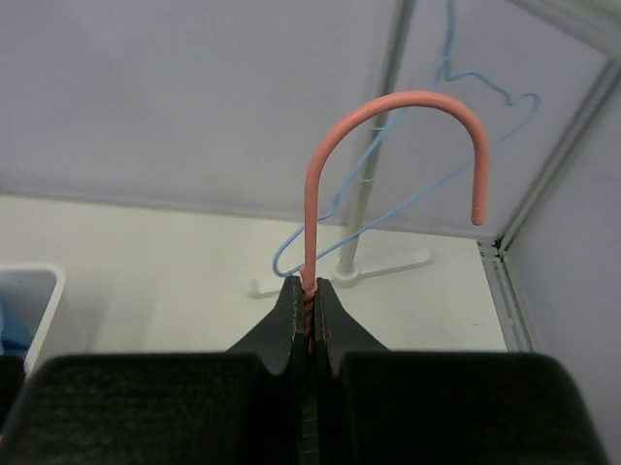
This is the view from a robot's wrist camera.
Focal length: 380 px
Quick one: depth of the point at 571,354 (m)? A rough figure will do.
0.62 meters
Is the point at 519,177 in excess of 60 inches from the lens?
No
